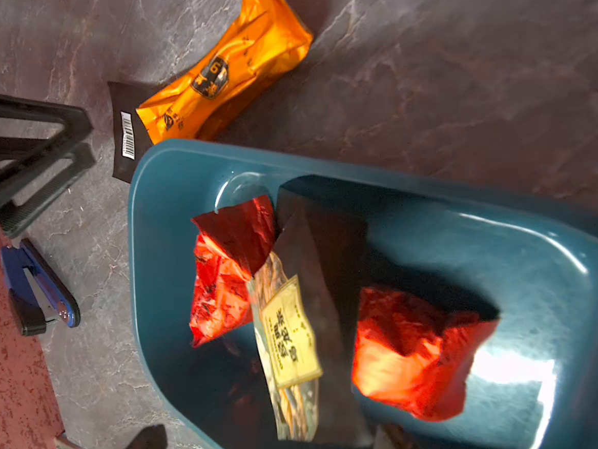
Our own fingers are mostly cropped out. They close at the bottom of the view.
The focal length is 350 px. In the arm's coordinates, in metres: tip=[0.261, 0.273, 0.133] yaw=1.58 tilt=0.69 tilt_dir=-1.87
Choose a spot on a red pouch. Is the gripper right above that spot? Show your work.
Red pouch: at (417, 345)
Going straight down, the gripper lands at: (376, 335)
Gap right in the image ≈ 0.015 m
Gap up in the image ≈ -0.002 m
Image right, in the arm's axes = (cos(yaw), sin(yaw)) = (cos(1.58), sin(1.58)) = (-0.009, 1.000)
Image up, in the arm's axes = (-sin(yaw), cos(yaw)) = (-1.000, -0.009)
Move = gap right × image right + gap up × image up = 0.015 × (-0.009, 1.000) + (-0.002) × (-1.000, -0.009) = (0.002, 0.015) m
New position = tip + move = (0.261, 0.273) + (0.002, 0.015) = (0.263, 0.288) m
Distance to move = √(0.002² + 0.015²) = 0.015 m
Lined up (within 0.02 m)? 0.015 < 0.02, so yes
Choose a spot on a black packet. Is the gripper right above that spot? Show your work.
Black packet: at (130, 95)
Going straight down, the gripper lands at: (376, 335)
Gap right in the image ≈ -0.238 m
Gap up in the image ≈ 0.115 m
Image right, in the arm's axes = (cos(yaw), sin(yaw)) = (cos(1.58), sin(1.58)) = (-0.009, 1.000)
Image up, in the arm's axes = (-sin(yaw), cos(yaw)) = (-1.000, -0.009)
Move = gap right × image right + gap up × image up = -0.238 × (-0.009, 1.000) + 0.115 × (-1.000, -0.009) = (-0.113, -0.239) m
New position = tip + move = (0.261, 0.273) + (-0.113, -0.239) = (0.148, 0.034) m
Distance to move = √((-0.113)² + (-0.239)²) = 0.264 m
Lined up (within 0.02 m)? 0.264 ≥ 0.02, so no
